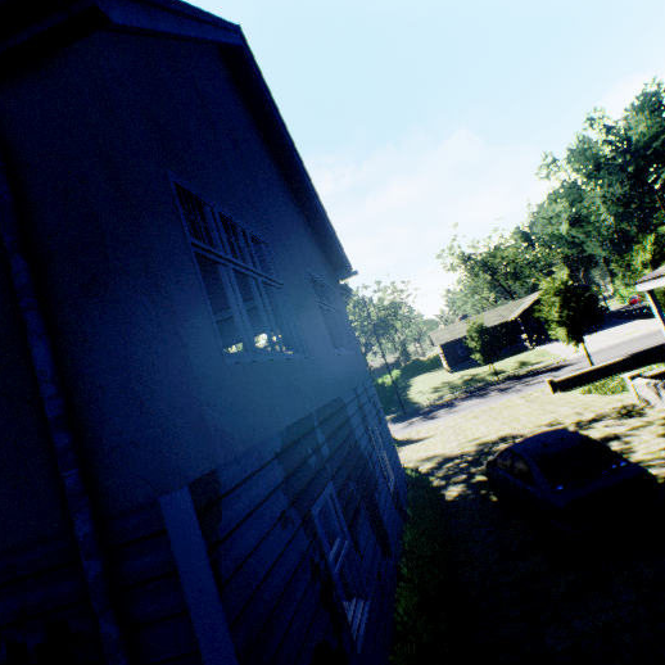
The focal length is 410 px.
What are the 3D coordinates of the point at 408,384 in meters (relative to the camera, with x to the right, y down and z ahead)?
(11.92, 7.91, 63.21)

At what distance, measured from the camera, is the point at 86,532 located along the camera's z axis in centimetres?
269

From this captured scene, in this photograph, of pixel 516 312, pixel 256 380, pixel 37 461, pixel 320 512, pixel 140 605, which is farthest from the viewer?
pixel 516 312

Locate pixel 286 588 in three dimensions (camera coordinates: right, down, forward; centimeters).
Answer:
(-37, 215, 359)

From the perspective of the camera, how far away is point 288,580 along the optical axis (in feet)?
12.0

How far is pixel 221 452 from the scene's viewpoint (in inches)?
132

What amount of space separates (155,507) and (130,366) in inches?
36.1

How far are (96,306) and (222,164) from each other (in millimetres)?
3865

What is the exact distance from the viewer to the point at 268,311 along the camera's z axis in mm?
5823

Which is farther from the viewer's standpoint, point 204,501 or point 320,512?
point 320,512

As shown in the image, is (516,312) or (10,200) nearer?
(10,200)

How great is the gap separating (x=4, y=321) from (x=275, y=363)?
2735 mm

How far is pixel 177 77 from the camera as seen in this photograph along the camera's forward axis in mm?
5476

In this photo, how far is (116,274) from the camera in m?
2.88

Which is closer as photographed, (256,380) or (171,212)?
(171,212)

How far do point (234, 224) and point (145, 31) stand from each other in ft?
7.76

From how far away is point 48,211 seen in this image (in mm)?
3000

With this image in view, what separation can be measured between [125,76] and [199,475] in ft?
12.5

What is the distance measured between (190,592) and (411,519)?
8307mm

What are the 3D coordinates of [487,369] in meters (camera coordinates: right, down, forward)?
(17.58, 4.07, 45.75)

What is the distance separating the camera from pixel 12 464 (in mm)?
2970

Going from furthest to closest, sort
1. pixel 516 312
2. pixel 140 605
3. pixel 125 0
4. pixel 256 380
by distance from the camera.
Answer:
1. pixel 516 312
2. pixel 256 380
3. pixel 125 0
4. pixel 140 605

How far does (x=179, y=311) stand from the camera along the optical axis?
11.4ft
